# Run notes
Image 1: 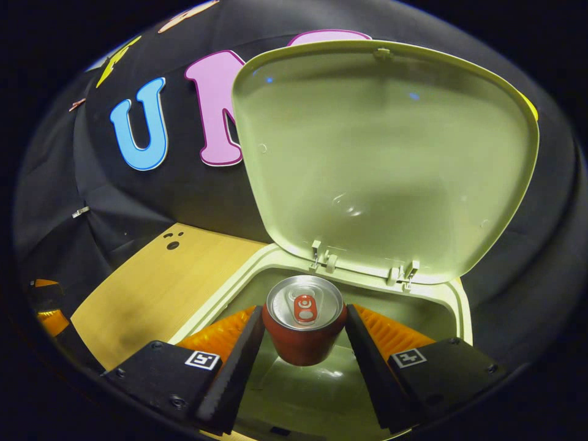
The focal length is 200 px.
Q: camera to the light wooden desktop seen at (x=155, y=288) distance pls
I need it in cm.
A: About 44.6 centimeters
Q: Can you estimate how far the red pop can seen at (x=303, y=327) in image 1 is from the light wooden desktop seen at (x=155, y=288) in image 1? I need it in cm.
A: About 56.1 centimeters
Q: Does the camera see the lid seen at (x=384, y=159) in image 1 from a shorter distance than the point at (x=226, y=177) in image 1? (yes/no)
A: Yes
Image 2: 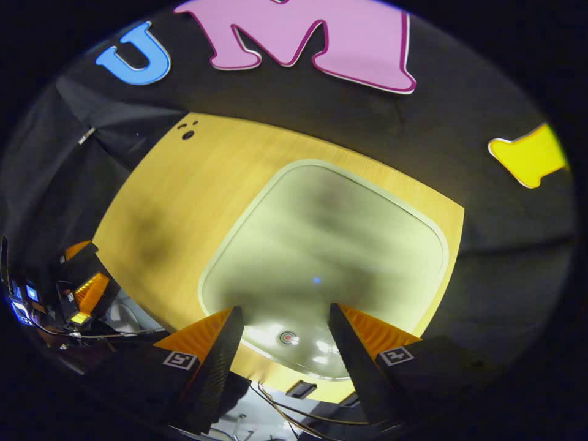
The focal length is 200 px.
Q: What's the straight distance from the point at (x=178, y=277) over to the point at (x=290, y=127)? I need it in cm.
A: About 56.0 centimeters
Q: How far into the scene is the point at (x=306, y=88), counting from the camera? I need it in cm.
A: About 29.1 centimeters
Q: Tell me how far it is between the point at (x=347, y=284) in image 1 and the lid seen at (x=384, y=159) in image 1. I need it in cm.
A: About 14.6 centimeters
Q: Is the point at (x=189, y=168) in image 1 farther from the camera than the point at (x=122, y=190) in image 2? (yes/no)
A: No
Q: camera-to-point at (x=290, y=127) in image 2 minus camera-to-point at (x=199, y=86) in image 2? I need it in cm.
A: About 15.8 centimeters
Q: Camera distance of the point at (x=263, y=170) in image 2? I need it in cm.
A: About 52.7 centimeters
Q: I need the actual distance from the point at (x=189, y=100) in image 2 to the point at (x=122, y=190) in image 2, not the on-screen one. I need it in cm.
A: About 45.6 centimeters
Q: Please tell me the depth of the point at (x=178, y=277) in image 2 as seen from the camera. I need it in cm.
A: About 43.2 centimeters
